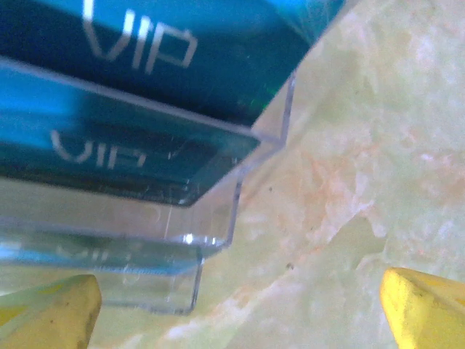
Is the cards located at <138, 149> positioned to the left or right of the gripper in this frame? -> Left.
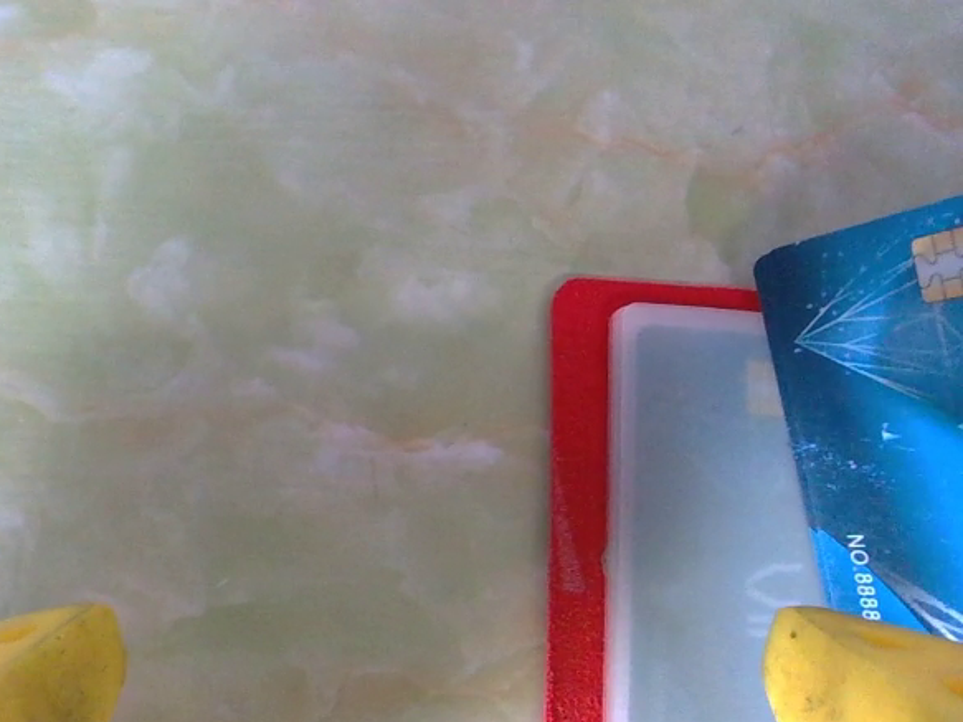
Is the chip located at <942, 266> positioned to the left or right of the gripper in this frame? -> Right.
